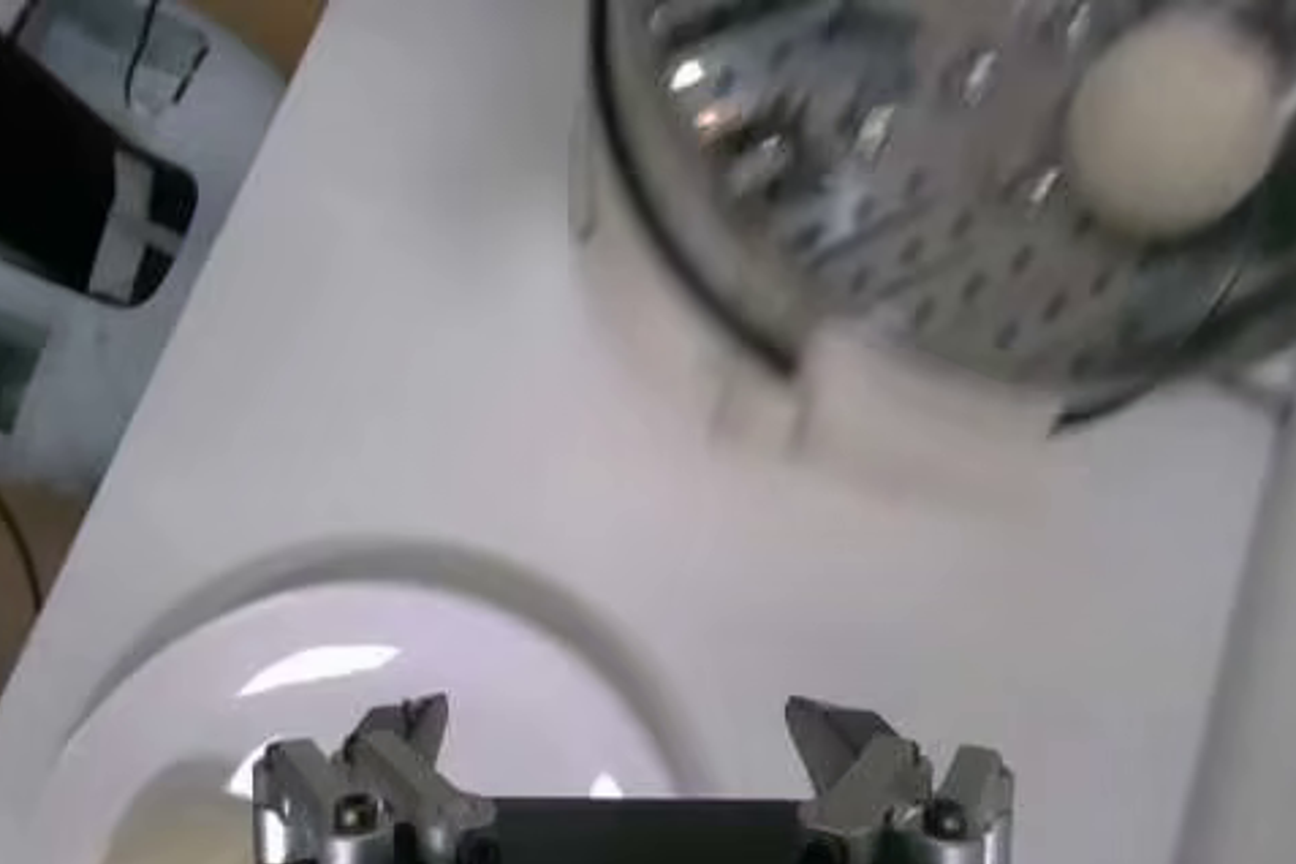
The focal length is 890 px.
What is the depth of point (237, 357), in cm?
45.5
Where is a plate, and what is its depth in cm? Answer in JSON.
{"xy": [376, 667], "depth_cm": 43.2}
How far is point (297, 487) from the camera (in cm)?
45.1
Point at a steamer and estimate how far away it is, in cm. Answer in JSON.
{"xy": [922, 248], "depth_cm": 34.7}
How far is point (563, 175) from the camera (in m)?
0.488
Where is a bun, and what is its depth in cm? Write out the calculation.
Pixel: (1169, 112)
Edges: (1104, 56), (1242, 195)
Size in pixels = √((1242 - 1104)² + (195 - 56)²) = 196 px
True size ≈ 7.3 cm
Depth = focal length · true size / size in pixels = 890 · 7.3 / 196 = 33.1 cm
